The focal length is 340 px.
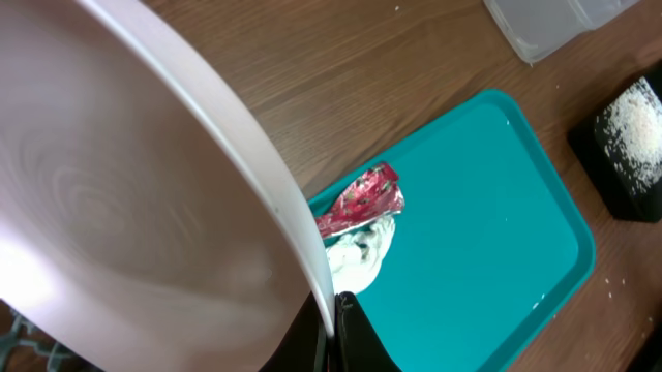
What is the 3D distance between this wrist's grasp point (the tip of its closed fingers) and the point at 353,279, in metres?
0.264

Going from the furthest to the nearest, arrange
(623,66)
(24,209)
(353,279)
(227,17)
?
(623,66) > (227,17) > (353,279) > (24,209)

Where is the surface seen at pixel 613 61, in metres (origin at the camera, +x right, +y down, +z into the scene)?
(0.499, -0.222, 0.589)

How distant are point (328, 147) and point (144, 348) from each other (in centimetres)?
28.2

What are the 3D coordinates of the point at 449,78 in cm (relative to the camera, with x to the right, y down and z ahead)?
(16.3, -15.2, 46.7)

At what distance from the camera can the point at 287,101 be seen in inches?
15.23

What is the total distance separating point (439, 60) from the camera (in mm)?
466

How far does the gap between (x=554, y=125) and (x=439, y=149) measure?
226 millimetres

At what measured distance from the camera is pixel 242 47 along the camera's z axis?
1.245 feet

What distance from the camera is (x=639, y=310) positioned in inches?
20.37

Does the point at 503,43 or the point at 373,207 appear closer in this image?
the point at 373,207

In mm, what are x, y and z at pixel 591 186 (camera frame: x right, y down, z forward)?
(408, -1, 524)

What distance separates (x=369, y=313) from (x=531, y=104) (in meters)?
0.396

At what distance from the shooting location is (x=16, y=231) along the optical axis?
148 mm

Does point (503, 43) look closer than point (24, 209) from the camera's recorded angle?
No

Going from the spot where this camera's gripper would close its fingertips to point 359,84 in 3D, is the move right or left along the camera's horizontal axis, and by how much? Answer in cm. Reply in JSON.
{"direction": "right", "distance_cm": 3.5}

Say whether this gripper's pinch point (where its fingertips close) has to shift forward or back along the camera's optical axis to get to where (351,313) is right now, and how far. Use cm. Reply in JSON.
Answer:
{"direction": "back", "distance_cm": 1.9}

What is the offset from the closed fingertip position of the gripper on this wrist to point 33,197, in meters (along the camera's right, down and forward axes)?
(-0.125, -0.029, 0.045)

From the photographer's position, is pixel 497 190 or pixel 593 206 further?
pixel 593 206

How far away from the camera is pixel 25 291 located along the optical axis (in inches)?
6.05

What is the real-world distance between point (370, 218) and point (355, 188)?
0.039m

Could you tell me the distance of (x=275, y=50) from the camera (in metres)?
0.392

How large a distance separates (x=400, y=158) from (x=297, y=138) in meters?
0.132

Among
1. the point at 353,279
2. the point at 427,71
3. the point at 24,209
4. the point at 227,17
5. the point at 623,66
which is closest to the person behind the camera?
the point at 24,209

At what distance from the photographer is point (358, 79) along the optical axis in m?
0.421

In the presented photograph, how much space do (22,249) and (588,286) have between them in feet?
2.073

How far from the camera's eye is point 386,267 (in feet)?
1.289
